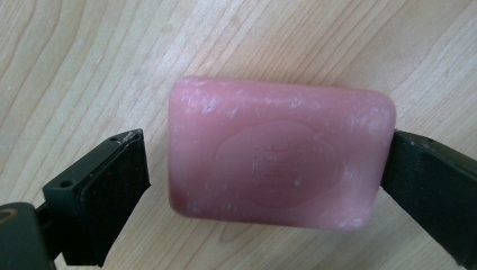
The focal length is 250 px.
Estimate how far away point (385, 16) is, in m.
0.095
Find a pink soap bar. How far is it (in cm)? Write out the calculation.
Location: (279, 146)
Endpoints: (169, 144), (384, 162)
Span in pixels = √((384 − 169)² + (162 − 144)²) = 216 px
Physical span ≈ 6.4 cm
Depth = focal length × physical span ÷ span in pixels = 250 × 6.4 ÷ 216 = 7.4 cm
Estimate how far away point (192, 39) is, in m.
0.101
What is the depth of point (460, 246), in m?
0.061
